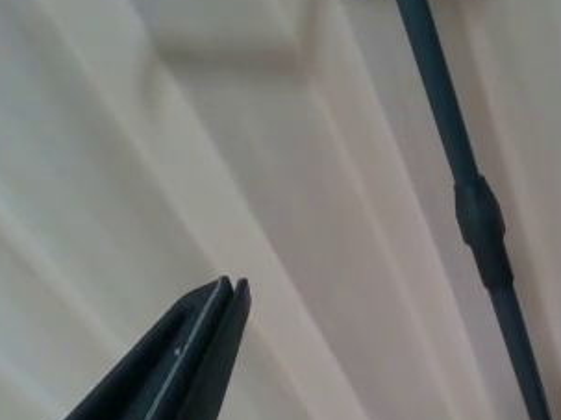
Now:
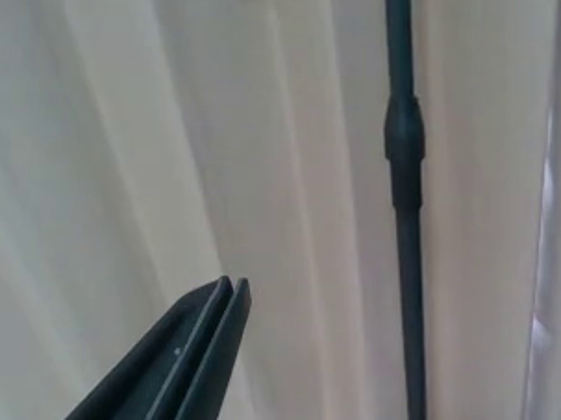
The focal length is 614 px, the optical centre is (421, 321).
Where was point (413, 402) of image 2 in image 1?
out of view
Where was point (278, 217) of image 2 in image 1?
[373, 285]
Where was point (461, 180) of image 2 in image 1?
[550, 206]
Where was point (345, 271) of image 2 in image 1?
[450, 322]
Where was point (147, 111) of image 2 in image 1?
[227, 224]
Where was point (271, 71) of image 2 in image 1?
[332, 153]
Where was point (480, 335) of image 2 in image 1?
out of view
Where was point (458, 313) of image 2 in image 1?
out of view
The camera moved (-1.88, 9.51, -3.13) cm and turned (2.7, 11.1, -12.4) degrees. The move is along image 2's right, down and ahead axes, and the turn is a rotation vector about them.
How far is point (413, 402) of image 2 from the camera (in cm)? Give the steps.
In image 1: out of view, so can't triangulate
Estimated depth ≈ 69.0 cm
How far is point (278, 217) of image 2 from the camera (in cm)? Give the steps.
In image 1: (373, 285)
Lens distortion: small
Without the rotation = (373, 285) rotated by (-2.7, -11.1, 12.4) degrees = (257, 290)
Shift in y = 290 − 217 = 73 px
Pixels from centre = 290 − 321 = -31 px
Depth = (focal length × move down − pixels from centre × move ahead) ÷ shift = (614 × 9.51 − (-31) × (-3.13)) ÷ 73 = (5839.14 − 97.03) ÷ 73 = 5742.11 ÷ 73 = 78.7 cm
